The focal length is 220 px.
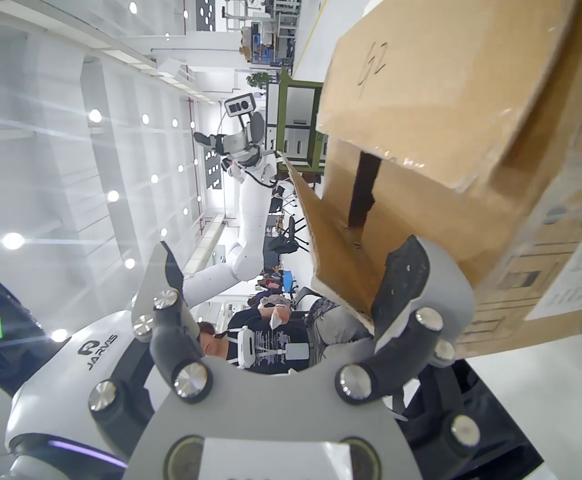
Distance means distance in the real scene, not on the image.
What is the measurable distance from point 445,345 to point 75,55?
5971 mm

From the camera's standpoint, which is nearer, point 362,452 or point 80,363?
point 362,452

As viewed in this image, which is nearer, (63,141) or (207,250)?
(63,141)

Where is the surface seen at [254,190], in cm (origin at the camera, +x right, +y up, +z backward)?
(-8.4, 11.6, -60.0)

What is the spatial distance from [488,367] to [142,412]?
1.150 feet

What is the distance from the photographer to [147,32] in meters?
4.350

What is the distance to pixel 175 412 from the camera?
0.172ft

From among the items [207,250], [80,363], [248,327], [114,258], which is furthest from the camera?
[207,250]

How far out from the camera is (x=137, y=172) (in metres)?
4.969

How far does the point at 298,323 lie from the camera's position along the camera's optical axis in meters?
1.114

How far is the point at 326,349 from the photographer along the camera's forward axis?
0.963 m

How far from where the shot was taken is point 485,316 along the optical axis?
4.28 inches

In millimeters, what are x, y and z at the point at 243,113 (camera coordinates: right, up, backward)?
(-93, 269, -481)

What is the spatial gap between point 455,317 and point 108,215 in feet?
19.246

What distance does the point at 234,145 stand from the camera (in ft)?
1.534

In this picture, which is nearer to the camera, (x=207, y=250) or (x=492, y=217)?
(x=492, y=217)

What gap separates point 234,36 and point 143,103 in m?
2.692

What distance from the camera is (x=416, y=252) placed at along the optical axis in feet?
0.270

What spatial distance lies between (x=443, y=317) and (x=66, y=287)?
550.5cm

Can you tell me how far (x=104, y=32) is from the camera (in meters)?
3.462

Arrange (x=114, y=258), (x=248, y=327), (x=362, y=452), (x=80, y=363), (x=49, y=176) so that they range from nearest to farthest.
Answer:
1. (x=362, y=452)
2. (x=80, y=363)
3. (x=248, y=327)
4. (x=49, y=176)
5. (x=114, y=258)

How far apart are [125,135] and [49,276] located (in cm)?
313.3

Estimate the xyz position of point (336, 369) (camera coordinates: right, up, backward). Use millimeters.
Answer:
(15, -40, -61)
